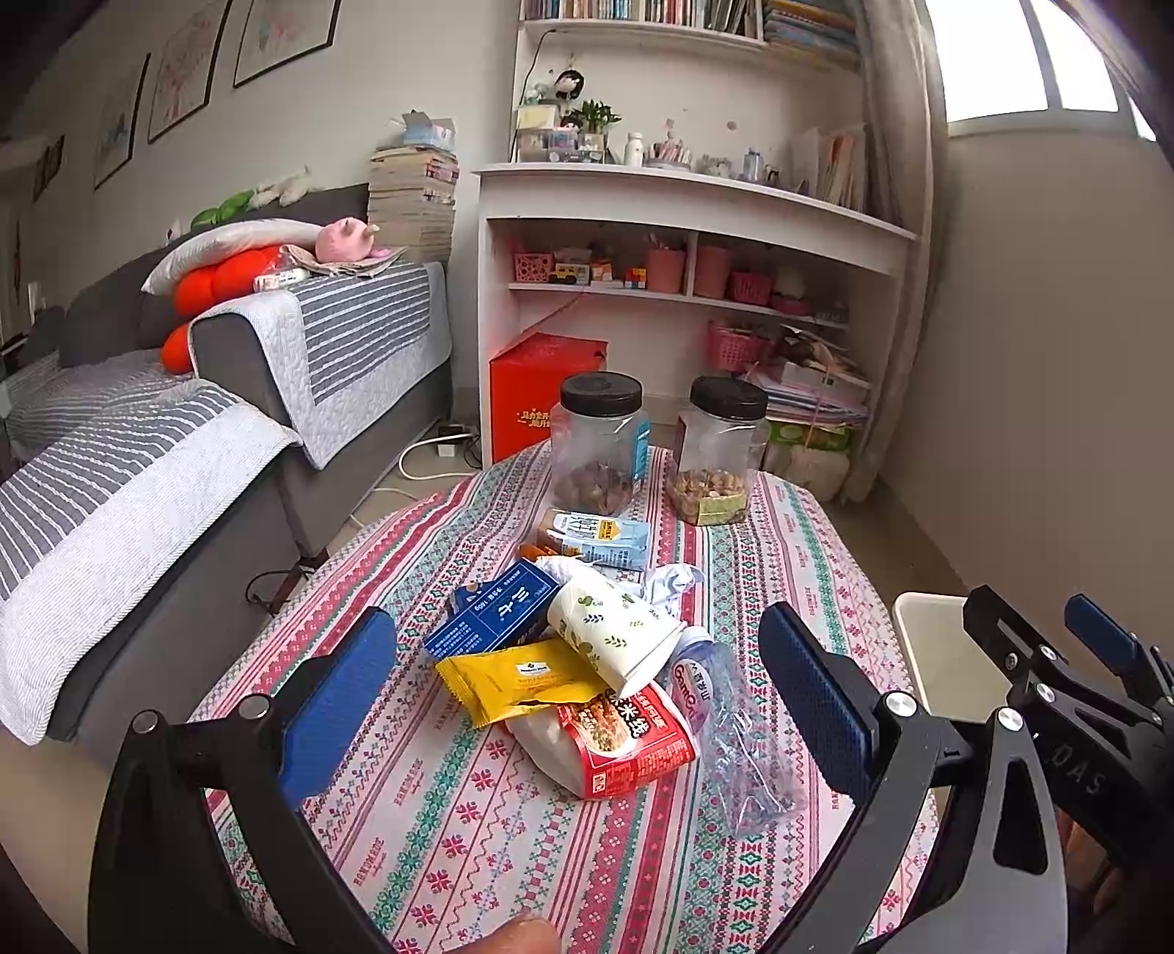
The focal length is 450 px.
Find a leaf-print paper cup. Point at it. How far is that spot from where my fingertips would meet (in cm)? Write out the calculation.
Where the fingertips would meet: pixel (577, 602), depth ~ 13.1 cm
Leaf-print paper cup: pixel (614, 629), depth ~ 28.0 cm
Ahead = object depth - fingertip depth = 28.0 - 13.1 = 14.9 cm
Right of the fingertips ~ 2.3 cm
Down from the fingertips ~ 5.8 cm
Distance = sqrt(ahead**2 + right**2 + down**2) = sqrt(14.9**2 + 2.3**2 + 5.8**2) = 16.2 cm
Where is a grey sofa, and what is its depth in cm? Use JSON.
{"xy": [219, 410], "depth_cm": 50.2}
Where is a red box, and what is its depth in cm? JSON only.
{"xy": [547, 388], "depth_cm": 106.9}
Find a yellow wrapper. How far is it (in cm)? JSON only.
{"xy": [523, 680], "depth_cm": 28.2}
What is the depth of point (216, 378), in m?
0.565
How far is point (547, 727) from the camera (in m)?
0.257
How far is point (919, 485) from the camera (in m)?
0.896
